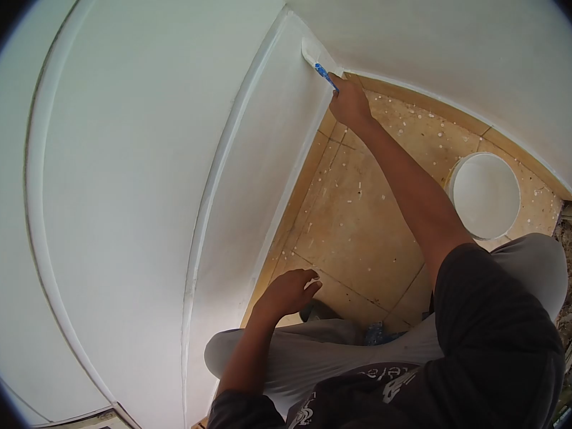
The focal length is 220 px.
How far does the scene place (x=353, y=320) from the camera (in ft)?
2.131

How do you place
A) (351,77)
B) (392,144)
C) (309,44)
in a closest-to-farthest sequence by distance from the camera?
1. (392,144)
2. (309,44)
3. (351,77)

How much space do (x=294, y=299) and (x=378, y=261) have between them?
36.0cm

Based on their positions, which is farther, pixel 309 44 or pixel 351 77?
pixel 351 77

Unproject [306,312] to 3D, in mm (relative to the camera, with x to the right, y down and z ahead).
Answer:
(67, 337, 700)

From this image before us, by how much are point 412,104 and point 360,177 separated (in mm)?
289

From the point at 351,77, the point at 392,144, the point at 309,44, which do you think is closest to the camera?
the point at 392,144

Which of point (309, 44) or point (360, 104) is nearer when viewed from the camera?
point (360, 104)

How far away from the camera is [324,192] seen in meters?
0.696

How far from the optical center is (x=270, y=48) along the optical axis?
0.342m

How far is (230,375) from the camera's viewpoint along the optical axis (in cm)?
33.0

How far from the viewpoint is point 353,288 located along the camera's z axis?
2.157ft

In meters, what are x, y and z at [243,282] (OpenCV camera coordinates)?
(-0.144, 0.227, 0.701)

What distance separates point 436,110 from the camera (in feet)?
1.580

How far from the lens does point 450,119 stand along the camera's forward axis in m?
0.462

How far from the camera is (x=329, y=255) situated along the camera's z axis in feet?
2.290

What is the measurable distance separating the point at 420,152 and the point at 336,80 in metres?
0.330

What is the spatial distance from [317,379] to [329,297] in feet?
1.232

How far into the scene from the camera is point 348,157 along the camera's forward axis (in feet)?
2.089

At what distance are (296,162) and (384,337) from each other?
57.7 cm

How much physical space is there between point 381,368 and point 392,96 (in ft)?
2.285

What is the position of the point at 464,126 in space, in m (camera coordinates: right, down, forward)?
(0.511, -0.260, 0.439)
